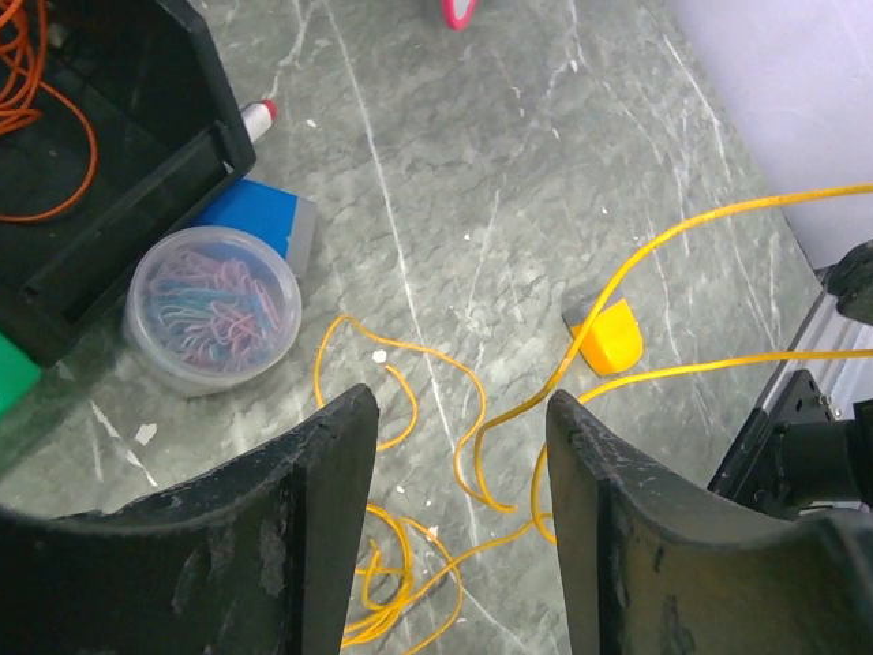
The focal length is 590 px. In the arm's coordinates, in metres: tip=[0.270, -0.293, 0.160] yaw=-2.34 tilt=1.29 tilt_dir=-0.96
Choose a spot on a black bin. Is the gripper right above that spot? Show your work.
Black bin: at (21, 176)
Spot straight below the gripper: (279, 460)
Offset right in the image ≈ -0.119 m
Offset up in the image ≈ 0.100 m
Image right, in the arm's axes = (cos(yaw), sin(yaw)) = (cos(-2.34), sin(-2.34)) = (-0.696, -0.718)
Image up, in the arm's axes = (-sin(yaw), cos(yaw)) = (0.718, -0.696)
Move = offset right × image right + offset up × image up = -0.119 × (-0.696, -0.718) + 0.100 × (0.718, -0.696) = (0.155, 0.016) m
New position = tip + move = (0.270, -0.293) + (0.155, 0.016) = (0.425, -0.277) m
Length of the move = √(0.155² + 0.016²) = 0.156 m
Lined up (within 0.02 m)? 0.156 ≥ 0.02, so no
